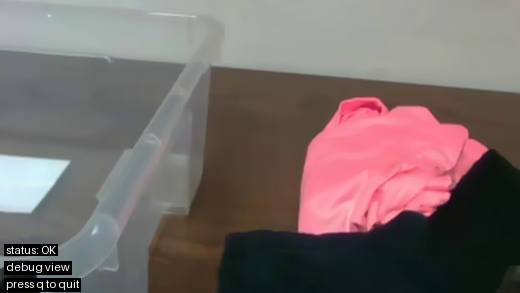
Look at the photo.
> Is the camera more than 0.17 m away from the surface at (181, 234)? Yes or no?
Yes.
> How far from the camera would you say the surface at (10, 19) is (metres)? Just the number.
0.380
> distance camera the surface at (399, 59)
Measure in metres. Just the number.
0.600
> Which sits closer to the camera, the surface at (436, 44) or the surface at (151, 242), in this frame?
surface at (151, 242)
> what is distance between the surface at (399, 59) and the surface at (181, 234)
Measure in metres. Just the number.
0.389
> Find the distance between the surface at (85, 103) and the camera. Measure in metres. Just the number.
0.406
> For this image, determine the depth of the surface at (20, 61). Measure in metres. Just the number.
0.394
